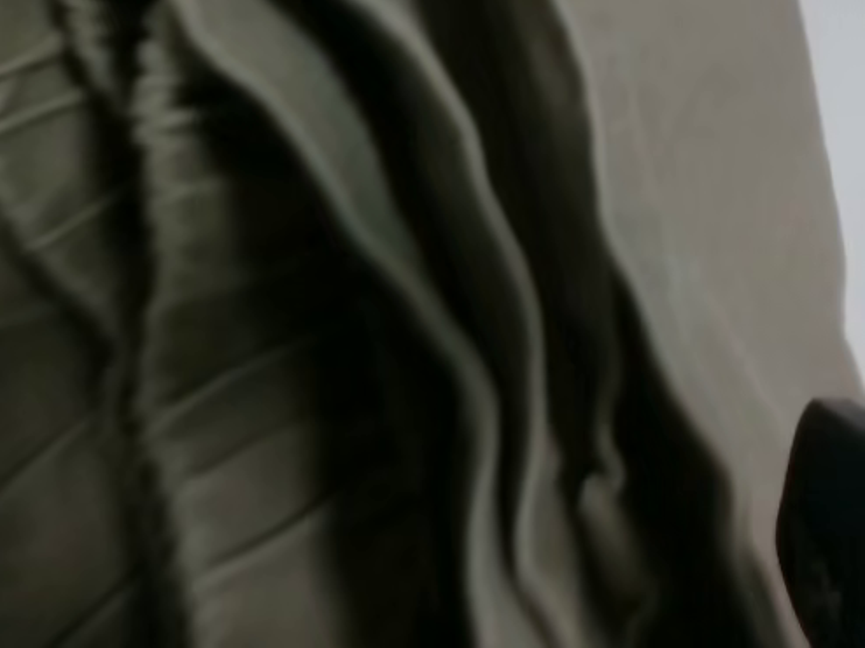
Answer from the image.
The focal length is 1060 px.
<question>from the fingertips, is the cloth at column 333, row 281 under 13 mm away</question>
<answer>nope</answer>
